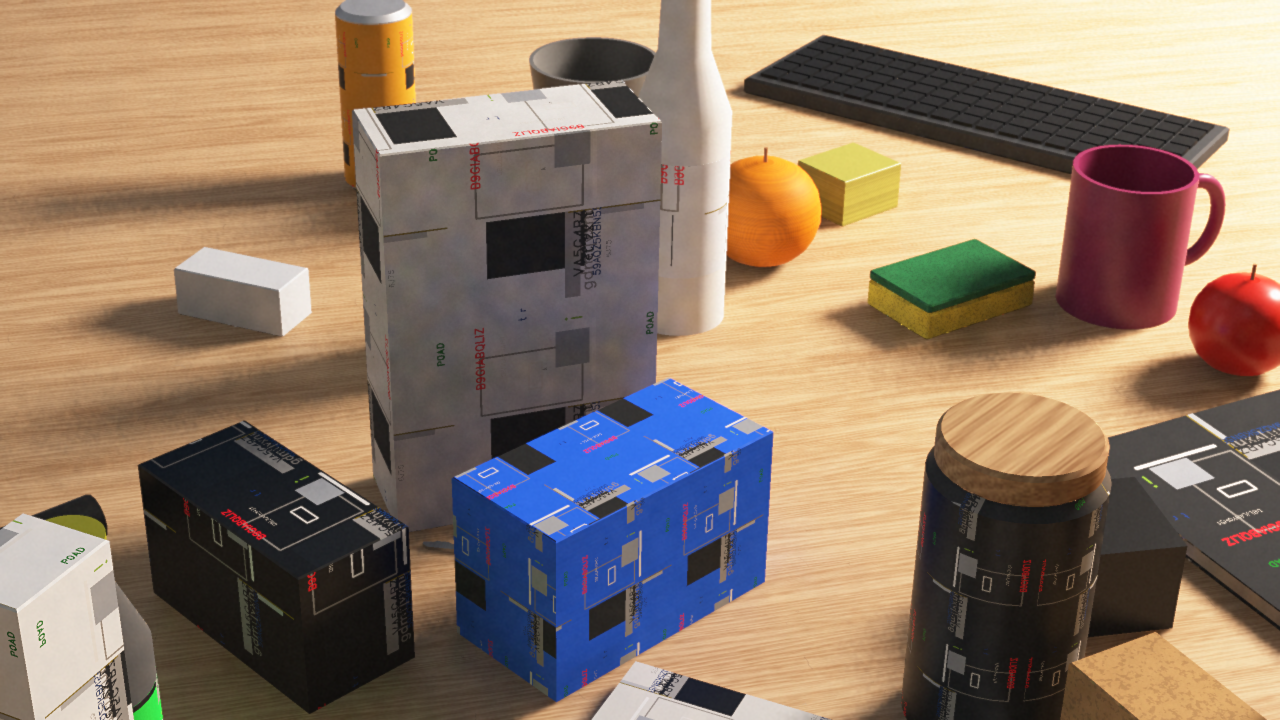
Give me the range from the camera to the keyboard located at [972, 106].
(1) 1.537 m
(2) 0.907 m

1

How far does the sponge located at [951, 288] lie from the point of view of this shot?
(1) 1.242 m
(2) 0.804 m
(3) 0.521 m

1

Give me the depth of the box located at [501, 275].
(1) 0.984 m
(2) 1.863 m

1

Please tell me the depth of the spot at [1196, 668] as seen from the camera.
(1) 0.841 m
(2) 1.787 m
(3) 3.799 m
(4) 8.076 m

1

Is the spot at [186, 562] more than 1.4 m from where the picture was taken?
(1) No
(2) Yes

1

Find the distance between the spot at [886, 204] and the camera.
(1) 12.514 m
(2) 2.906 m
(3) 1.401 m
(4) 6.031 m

3

